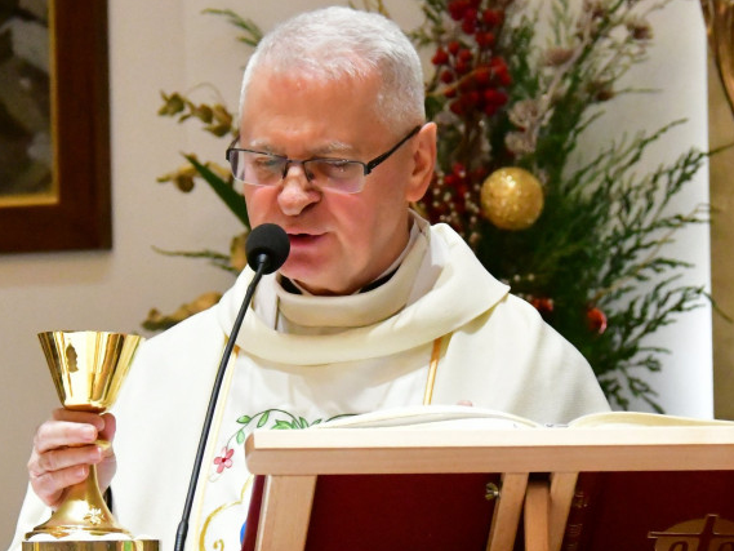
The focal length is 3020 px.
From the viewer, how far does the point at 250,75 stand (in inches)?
212

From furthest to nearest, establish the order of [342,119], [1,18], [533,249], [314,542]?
[1,18] > [533,249] > [342,119] > [314,542]

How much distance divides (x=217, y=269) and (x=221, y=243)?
9 centimetres

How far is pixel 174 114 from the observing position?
8.21 m

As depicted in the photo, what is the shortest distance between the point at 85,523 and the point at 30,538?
97mm

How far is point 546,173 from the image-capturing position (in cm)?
769

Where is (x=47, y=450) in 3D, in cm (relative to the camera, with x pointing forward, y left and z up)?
(362, 38, -21)

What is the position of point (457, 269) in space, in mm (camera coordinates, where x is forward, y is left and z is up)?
(5771, -173, 12)

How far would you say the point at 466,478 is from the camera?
3.09 m

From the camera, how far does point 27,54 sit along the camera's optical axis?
8.80 meters

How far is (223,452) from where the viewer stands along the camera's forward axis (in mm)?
5390

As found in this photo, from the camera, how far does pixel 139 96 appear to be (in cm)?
868

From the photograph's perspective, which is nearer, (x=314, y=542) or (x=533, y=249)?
(x=314, y=542)

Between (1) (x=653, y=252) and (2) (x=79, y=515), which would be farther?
(1) (x=653, y=252)

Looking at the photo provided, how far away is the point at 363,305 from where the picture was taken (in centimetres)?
561

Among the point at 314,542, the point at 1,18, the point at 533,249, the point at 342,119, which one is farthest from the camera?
the point at 1,18

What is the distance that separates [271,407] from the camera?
18.1 ft

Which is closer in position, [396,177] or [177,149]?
[396,177]

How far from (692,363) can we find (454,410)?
14.5 ft

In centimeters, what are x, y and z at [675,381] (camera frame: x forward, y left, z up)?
(787, -80, -28)

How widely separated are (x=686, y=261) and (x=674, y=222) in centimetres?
16

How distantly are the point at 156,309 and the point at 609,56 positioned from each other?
1.48 meters

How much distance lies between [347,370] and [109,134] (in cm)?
324
